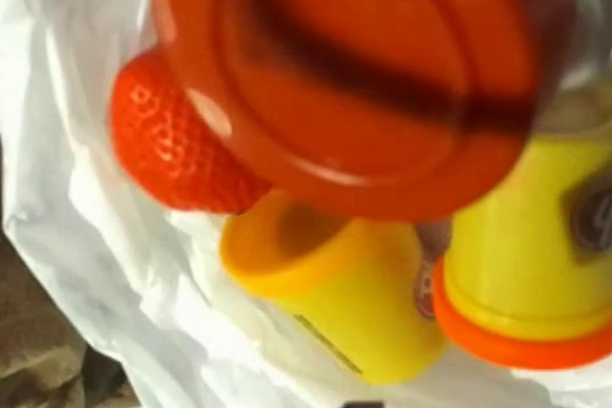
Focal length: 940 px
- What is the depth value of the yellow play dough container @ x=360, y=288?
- 8.7 in.
